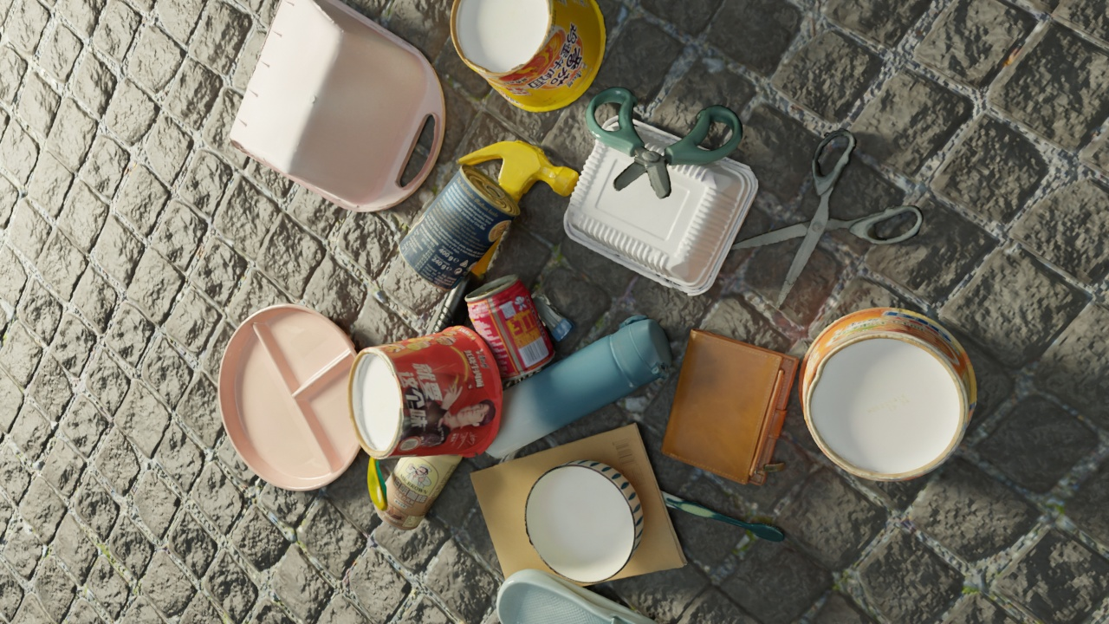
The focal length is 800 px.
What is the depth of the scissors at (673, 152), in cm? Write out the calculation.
Opposite edges: (585, 112), (741, 140)
Real size parallel to the image plane ≈ 14.6 cm
Apparent size = √((741 − 585)² + (140 − 112)²) = 158 px
Distance = focal length × real size / apparent size = 800 × 14.6 / 158 = 73.9 cm
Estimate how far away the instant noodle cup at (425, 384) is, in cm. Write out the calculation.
Opposite edges: (348, 392), (503, 392)
Real size parallel to the image plane ≈ 15.5 cm
Apparent size = 503 − 348 = 155 px
Distance = focal length × real size / apparent size = 800 × 15.5 / 155 = 80.0 cm
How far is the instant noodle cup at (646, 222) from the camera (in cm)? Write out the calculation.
Opposite edges: (581, 171), (734, 240)
Real size parallel to the image plane ≈ 16.4 cm
Apparent size = √((734 − 581)² + (240 − 171)²) = 168 px
Distance = focal length × real size / apparent size = 800 × 16.4 / 168 = 78.1 cm
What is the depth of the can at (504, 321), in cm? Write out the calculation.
Opposite edges: (489, 282), (530, 375)
Real size parallel to the image plane ≈ 10.5 cm
Apparent size = √((530 − 489)² + (375 − 282)²) = 102 px
Distance = focal length × real size / apparent size = 800 × 10.5 / 102 = 82.4 cm
